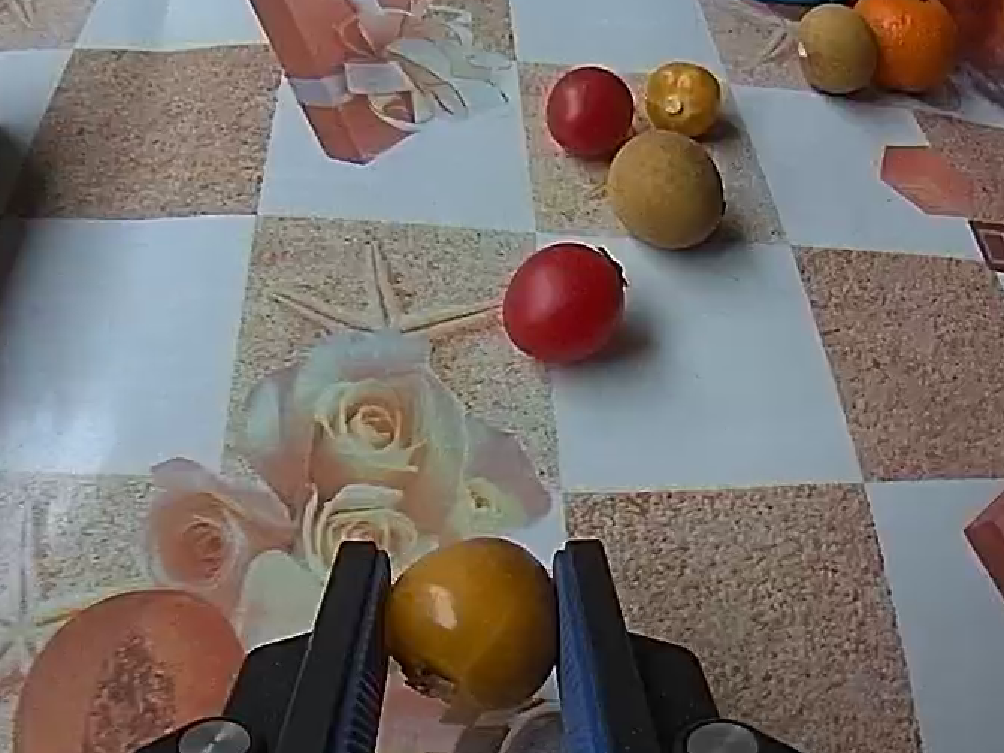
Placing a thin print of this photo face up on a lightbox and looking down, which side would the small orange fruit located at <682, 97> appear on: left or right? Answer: right
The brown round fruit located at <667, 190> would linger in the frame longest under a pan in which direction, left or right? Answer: right
